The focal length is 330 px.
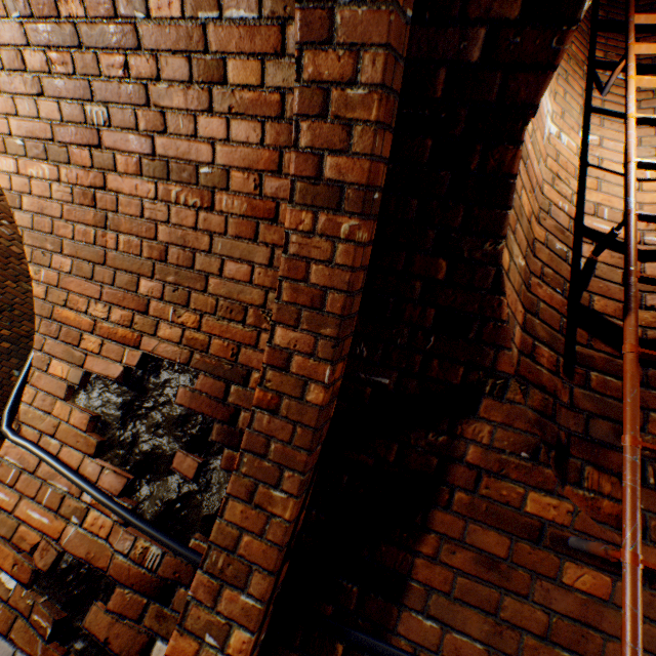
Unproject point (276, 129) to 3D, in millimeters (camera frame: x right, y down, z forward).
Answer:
(-196, -752, 1243)

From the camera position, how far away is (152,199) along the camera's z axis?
5.06ft

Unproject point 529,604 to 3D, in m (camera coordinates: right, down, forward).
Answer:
(0.70, 0.96, 1.14)

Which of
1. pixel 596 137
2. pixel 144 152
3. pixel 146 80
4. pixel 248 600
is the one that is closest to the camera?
pixel 248 600

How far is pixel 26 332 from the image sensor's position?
548cm

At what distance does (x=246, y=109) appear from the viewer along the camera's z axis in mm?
1249

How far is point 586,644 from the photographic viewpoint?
108 centimetres

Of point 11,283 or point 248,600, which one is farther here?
point 11,283

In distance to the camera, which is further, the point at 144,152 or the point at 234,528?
the point at 144,152

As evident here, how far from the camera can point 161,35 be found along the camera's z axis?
124 centimetres

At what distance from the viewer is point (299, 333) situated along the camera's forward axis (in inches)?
46.8

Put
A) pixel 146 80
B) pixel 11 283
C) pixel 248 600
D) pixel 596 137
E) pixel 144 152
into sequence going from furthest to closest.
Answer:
pixel 11 283 → pixel 596 137 → pixel 144 152 → pixel 146 80 → pixel 248 600

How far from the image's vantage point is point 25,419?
175 centimetres

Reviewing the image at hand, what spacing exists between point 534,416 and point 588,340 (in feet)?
1.60

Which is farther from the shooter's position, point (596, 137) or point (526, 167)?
point (596, 137)

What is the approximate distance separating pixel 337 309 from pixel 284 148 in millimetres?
669

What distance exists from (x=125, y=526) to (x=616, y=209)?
9.20ft

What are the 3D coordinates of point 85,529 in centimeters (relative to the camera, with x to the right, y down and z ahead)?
(-111, 92, 150)

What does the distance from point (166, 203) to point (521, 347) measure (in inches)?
64.7

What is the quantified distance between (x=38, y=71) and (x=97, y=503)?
2004 mm

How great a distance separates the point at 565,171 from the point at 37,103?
2639 mm

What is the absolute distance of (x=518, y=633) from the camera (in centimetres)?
112

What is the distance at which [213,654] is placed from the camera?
3.54 feet
